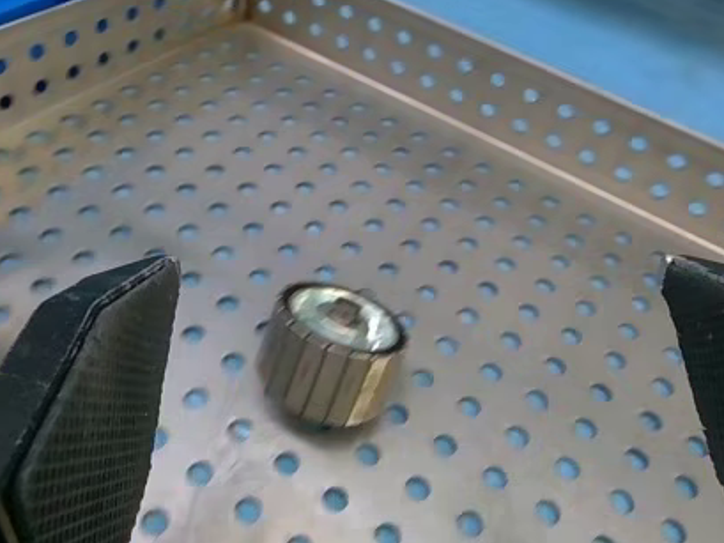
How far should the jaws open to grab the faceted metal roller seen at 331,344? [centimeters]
3.4 cm

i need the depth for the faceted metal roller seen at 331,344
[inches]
About 6.6 in.

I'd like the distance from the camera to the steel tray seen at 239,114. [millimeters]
Roughly 285 mm from the viewpoint.

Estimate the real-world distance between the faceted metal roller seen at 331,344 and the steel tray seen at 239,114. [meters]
It's about 0.142 m.

